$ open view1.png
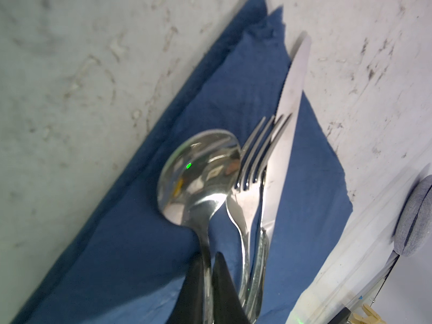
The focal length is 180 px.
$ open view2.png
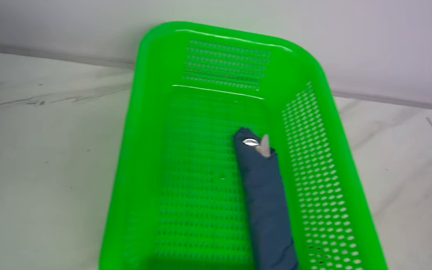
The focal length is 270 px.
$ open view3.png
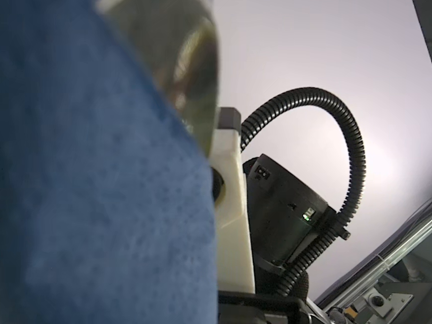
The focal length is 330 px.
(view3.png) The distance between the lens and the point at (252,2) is 599 mm.
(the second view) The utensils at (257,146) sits 407 mm from the camera.
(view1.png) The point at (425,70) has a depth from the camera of 160 mm.
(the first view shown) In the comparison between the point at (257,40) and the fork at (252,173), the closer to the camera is the point at (257,40).
